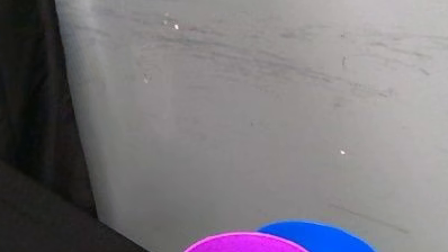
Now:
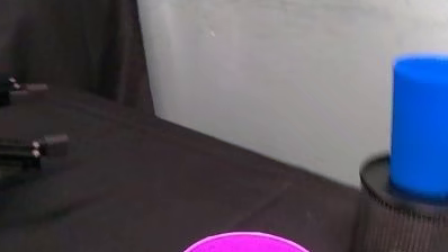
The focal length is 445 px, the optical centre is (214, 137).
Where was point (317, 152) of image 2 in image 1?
[257, 215]
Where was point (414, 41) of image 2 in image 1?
[352, 107]
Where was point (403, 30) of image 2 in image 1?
[340, 95]
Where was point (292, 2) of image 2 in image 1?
[223, 54]
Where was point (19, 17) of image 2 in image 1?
out of view
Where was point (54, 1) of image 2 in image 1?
out of view
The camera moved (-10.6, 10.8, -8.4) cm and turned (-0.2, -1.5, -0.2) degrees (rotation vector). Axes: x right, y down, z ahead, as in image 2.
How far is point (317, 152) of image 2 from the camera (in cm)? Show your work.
Same point in image 1: (257, 215)
Lens distortion: small
With the camera's turn undone = (257, 215) rotated by (0.2, 1.5, 0.2) degrees = (268, 214)
Parallax in y = 214 - 152 = 62 px
Pixels from centre = 214 - 137 = 77 px
Depth = (focal length * move down - pixels from centre * move ahead) / parallax = (445 * 10.8 - 77 * (-8.4)) / 62 = (4806 - (-646.8)) / 62 = 5452.8 / 62 = 87.9 cm
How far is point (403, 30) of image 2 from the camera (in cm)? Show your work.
Same point in image 1: (340, 95)
Lens distortion: small
With the camera's turn undone = (340, 95) rotated by (0.2, 1.5, 0.2) degrees = (353, 94)
Parallax in y = 94 - 30 = 64 px
Pixels from centre = 94 - 137 = -43 px
Depth = (focal length * move down - pixels from centre * move ahead) / parallax = (445 * 10.8 - (-43) * (-8.4)) / 64 = (4806 - 361.2) / 64 = 4444.8 / 64 = 69.5 cm
